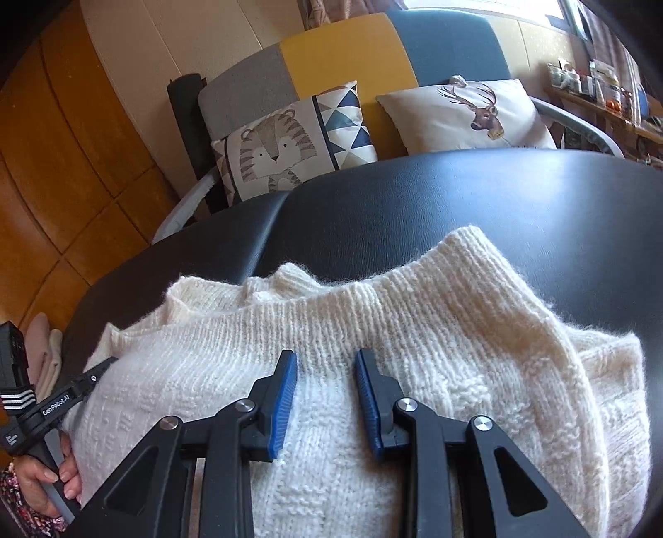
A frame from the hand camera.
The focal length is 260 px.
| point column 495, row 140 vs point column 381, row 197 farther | point column 495, row 140 |
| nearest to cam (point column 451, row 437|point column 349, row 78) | point column 451, row 437 |
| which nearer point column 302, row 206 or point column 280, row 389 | point column 280, row 389 |
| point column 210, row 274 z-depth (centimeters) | 27.3 |
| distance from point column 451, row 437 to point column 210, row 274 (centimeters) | 27.8 |
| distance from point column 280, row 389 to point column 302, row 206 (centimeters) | 24.9 |
